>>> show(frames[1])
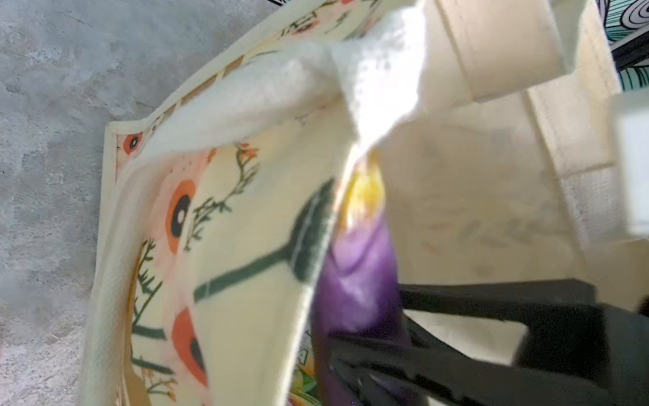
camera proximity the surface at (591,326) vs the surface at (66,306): The surface at (591,326).
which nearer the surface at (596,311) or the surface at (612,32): The surface at (596,311).
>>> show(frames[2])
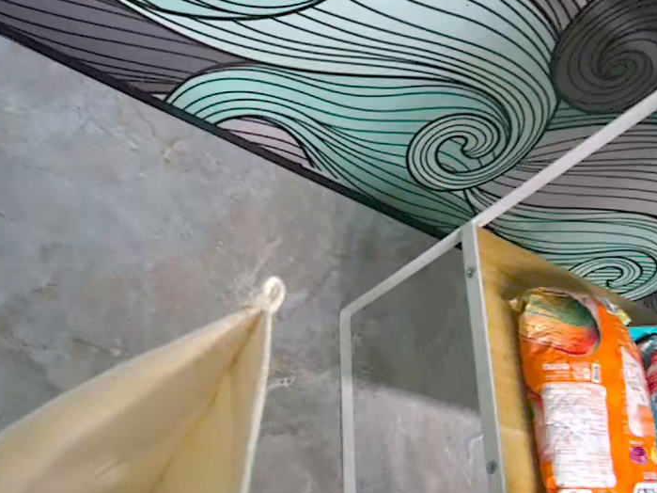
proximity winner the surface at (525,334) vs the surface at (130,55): The surface at (525,334).
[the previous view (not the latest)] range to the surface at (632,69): 33 in.
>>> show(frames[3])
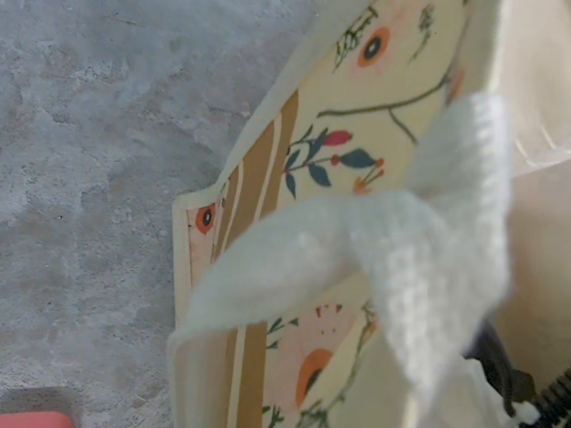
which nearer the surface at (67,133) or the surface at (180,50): The surface at (67,133).
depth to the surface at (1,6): 16 in.
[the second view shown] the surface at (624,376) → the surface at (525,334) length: 3 in.
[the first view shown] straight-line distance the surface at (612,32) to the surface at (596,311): 32 in.
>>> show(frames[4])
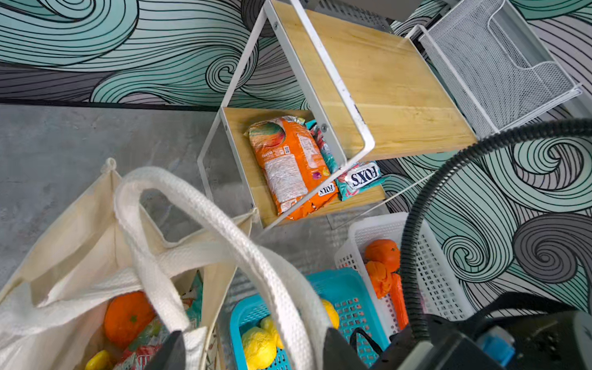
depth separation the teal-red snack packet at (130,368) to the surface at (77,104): 9 in.
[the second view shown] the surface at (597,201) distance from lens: 29 in.
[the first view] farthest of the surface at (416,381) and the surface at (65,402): The surface at (65,402).
